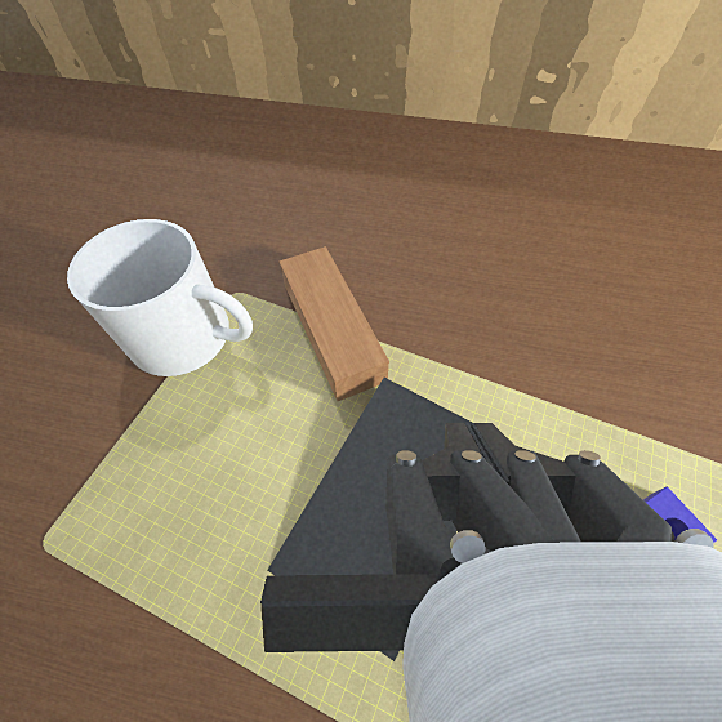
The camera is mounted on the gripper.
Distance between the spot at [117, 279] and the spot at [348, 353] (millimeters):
192
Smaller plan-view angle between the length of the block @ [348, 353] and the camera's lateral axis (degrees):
66
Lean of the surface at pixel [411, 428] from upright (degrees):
81
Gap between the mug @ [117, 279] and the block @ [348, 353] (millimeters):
40
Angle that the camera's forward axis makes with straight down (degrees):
31
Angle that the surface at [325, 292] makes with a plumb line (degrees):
90
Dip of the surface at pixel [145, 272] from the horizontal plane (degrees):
90
